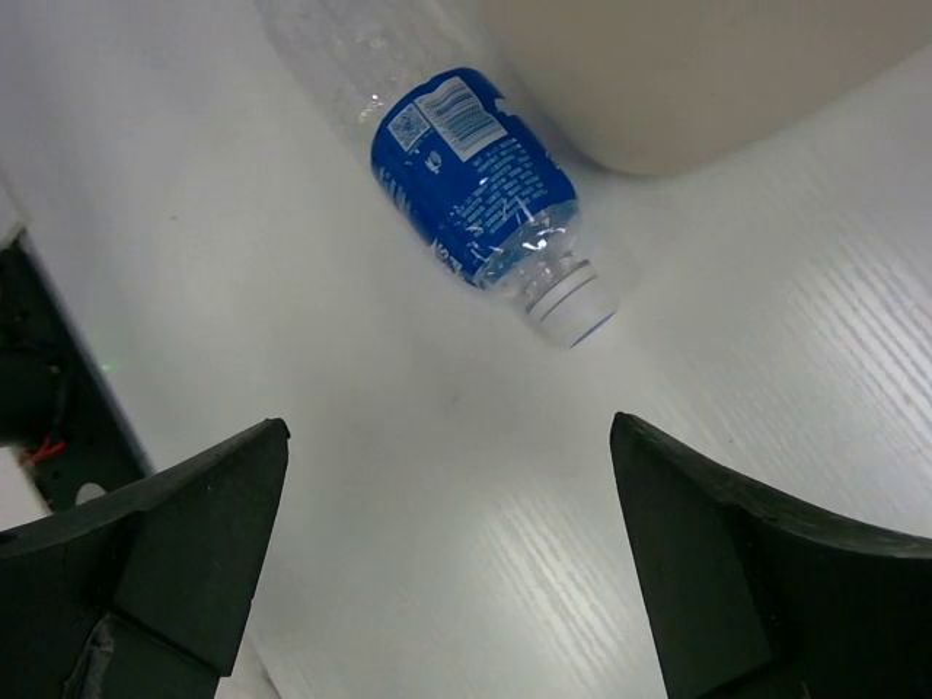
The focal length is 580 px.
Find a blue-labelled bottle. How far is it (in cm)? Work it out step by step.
Position in the image: (460, 166)
Edge pixels: (389, 193), (505, 103)
Apparent span = √((505 − 389)² + (193 − 103)²) = 147 px
True span ≈ 5.8 cm
Distance = focal length × true span ÷ apparent span = 580 × 5.8 ÷ 147 = 22.9 cm
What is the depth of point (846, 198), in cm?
22.5
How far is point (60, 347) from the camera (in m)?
0.369
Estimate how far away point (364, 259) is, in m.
0.299
